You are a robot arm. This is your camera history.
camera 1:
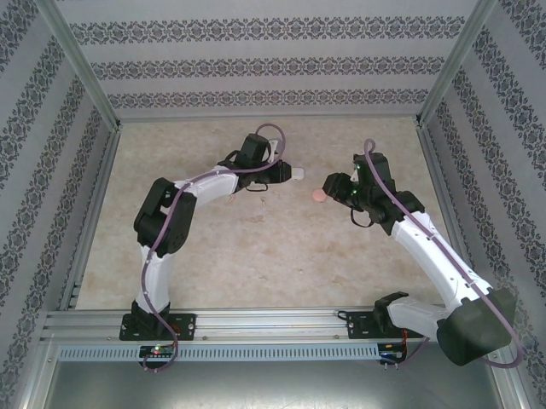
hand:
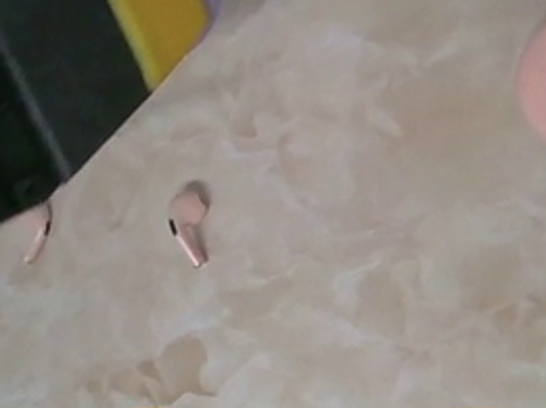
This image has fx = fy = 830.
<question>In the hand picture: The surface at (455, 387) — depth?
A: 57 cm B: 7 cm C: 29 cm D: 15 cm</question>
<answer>C: 29 cm</answer>
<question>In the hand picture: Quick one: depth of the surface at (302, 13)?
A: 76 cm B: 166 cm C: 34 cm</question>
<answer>C: 34 cm</answer>
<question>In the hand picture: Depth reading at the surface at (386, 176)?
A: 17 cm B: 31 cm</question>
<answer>B: 31 cm</answer>
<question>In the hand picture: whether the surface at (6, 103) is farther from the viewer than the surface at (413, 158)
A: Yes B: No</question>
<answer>B: No</answer>
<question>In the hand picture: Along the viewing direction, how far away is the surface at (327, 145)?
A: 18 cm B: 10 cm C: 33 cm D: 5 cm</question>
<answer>C: 33 cm</answer>
